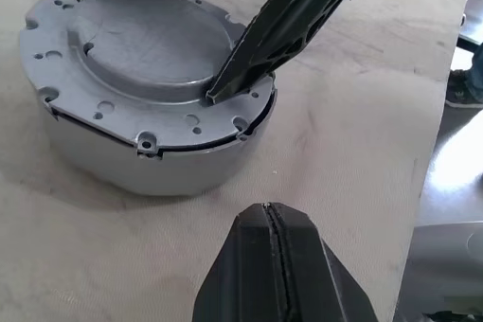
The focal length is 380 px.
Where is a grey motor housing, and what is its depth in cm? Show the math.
Position in the image: (121, 63)
Edge pixels: (20, 31), (260, 136)
Span in the image = sqrt((260 - 20)^2 + (136 - 31)^2) = 262 px
Physical span: about 9.5 cm
Depth = focal length * physical span / span in the image = 380 * 9.5 / 262 = 13.8 cm
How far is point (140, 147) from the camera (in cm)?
11.9
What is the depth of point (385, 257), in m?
0.151
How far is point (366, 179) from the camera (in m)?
0.175
